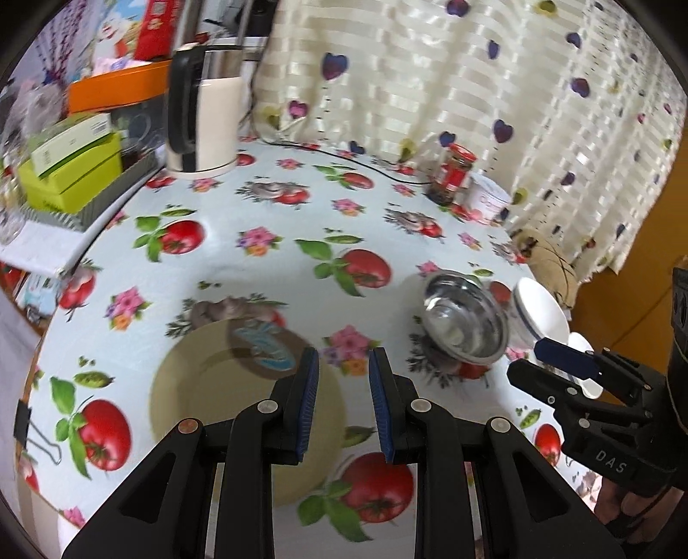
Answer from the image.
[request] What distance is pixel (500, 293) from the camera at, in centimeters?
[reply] 38.4 centimeters
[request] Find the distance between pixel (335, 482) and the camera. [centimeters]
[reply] 17.1 centimeters
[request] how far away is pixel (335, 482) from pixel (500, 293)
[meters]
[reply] 0.373 meters
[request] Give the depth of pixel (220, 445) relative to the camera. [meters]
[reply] 0.064 meters
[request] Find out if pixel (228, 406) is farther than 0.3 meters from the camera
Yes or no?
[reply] No
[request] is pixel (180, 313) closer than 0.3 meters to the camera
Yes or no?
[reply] Yes
